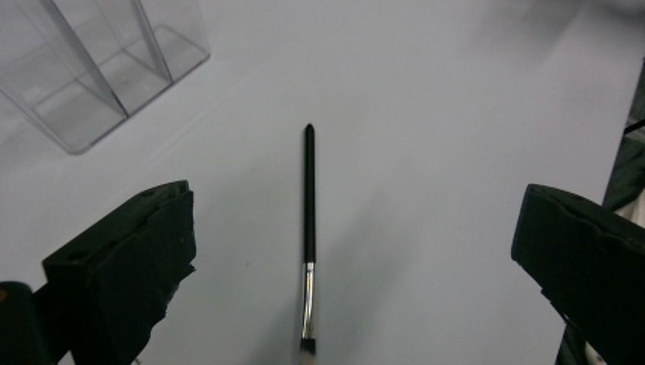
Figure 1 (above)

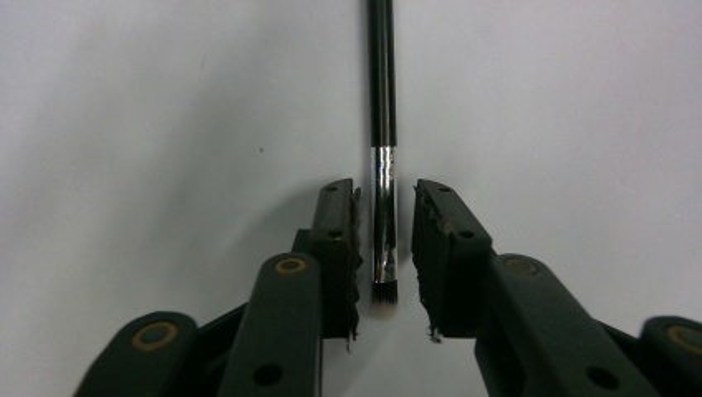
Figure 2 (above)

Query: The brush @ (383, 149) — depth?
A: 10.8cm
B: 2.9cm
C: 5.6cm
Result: A
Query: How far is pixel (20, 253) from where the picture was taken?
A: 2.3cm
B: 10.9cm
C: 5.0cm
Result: B
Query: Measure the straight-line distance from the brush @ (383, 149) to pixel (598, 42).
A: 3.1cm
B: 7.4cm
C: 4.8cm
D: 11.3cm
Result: B
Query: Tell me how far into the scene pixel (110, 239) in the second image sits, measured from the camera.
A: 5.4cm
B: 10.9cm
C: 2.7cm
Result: B
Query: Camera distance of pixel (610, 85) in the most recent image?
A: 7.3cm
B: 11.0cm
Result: B
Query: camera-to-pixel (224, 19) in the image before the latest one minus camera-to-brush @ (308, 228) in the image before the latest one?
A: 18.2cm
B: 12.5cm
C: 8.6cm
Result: C
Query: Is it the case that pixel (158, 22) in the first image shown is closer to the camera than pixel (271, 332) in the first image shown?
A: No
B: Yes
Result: A
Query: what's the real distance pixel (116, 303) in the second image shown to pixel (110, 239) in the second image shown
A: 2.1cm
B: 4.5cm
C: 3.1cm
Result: A
